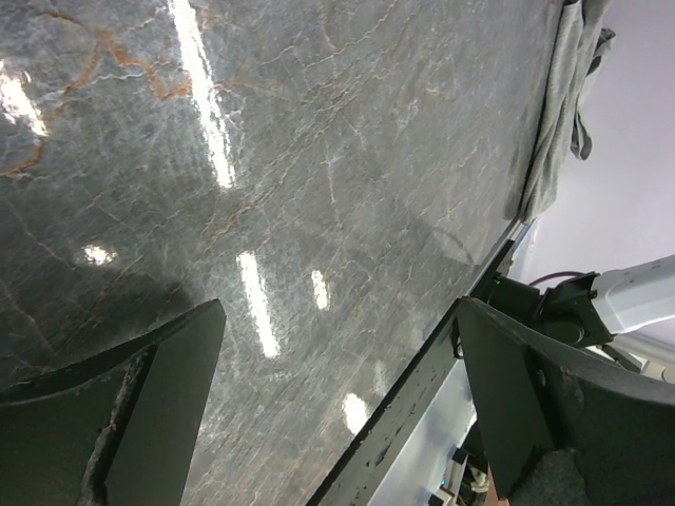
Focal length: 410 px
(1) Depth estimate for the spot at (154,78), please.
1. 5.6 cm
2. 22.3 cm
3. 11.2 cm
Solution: 3. 11.2 cm
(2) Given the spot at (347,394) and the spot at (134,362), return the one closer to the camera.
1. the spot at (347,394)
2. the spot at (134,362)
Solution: 2. the spot at (134,362)
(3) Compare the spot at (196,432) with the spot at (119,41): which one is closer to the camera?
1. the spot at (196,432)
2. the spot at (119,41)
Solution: 2. the spot at (119,41)
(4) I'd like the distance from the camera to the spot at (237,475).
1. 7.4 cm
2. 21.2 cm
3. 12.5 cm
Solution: 2. 21.2 cm
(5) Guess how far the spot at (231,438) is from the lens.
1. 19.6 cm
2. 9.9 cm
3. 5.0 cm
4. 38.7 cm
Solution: 1. 19.6 cm
